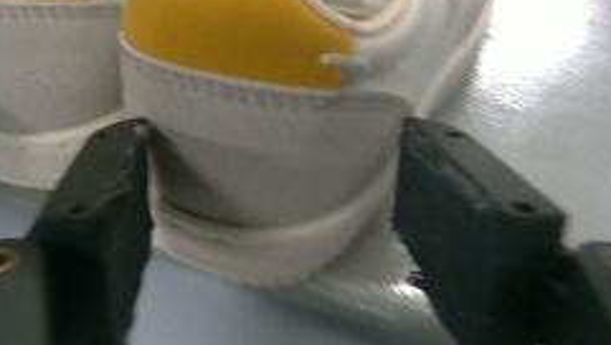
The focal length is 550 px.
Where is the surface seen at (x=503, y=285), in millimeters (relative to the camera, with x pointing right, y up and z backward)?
(25, -14, -75)

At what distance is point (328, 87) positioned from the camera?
87mm

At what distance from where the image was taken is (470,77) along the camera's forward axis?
18.1 centimetres

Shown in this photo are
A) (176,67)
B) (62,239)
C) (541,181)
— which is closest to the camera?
(62,239)

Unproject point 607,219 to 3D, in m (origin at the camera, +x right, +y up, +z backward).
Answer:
(0.075, -0.011, -0.152)

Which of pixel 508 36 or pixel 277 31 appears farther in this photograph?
pixel 508 36

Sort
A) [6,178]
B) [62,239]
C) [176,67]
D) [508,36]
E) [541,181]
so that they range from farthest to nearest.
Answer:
[508,36] → [541,181] → [6,178] → [176,67] → [62,239]

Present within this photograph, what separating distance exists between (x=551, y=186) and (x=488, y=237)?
0.093 meters

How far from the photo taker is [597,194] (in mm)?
157

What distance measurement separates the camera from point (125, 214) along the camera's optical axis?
2.86 inches

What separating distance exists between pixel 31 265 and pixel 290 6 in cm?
5.0

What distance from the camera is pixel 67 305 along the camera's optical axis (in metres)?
0.066

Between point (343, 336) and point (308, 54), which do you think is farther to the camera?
point (343, 336)

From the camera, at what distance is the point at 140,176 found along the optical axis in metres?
0.081

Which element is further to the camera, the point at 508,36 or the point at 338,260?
the point at 508,36

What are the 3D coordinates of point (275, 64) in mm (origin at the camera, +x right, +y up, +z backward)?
(-5, 17, -84)

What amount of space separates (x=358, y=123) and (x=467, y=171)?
0.065ft

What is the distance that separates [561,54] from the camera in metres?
0.189

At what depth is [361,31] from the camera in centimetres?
8.6

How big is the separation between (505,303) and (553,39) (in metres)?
0.144

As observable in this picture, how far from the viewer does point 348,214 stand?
0.342ft
